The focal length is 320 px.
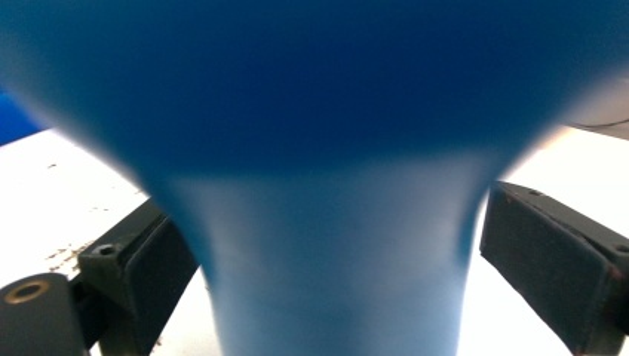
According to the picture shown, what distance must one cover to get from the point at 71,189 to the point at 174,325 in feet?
0.54

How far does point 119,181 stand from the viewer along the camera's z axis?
24.9cm

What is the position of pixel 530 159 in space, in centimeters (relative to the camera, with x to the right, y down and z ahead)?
(15.7, -1.3, 23.2)

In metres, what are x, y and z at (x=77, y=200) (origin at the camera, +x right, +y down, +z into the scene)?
(-0.173, 0.017, 0.234)

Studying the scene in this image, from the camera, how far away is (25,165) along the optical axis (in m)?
0.28

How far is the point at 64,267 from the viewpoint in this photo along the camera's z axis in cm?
18.6

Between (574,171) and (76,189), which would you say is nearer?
(574,171)

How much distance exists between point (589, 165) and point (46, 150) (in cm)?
44.6

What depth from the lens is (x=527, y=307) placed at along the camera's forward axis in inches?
5.83

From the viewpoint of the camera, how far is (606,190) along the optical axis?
20.2 cm

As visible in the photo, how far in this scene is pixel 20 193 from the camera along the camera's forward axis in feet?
0.81

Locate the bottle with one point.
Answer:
(325, 186)

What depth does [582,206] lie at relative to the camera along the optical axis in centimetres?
19.3

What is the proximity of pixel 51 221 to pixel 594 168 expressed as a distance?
374mm

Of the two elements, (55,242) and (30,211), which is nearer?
(55,242)

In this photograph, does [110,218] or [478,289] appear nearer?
[478,289]

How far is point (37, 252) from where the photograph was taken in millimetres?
197

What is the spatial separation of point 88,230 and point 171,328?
10.4 cm
